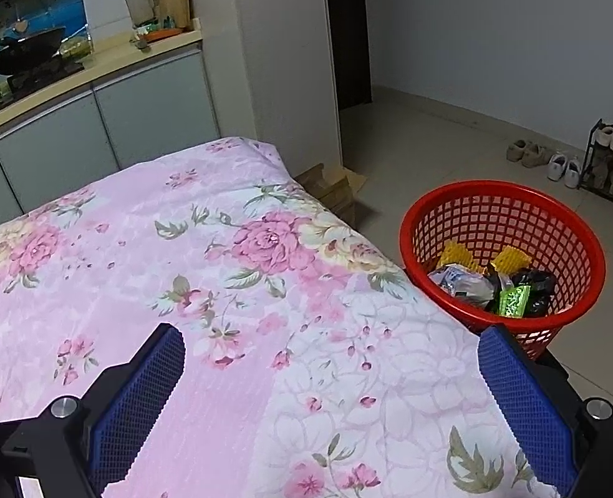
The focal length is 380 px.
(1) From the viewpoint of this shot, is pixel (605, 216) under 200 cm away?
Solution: yes
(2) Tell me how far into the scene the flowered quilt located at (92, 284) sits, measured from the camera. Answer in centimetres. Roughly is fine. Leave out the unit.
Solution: 33
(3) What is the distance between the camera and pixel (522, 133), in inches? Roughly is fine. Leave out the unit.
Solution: 70
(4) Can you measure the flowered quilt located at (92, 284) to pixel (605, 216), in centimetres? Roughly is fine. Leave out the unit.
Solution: 175
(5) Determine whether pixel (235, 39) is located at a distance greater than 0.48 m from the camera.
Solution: yes
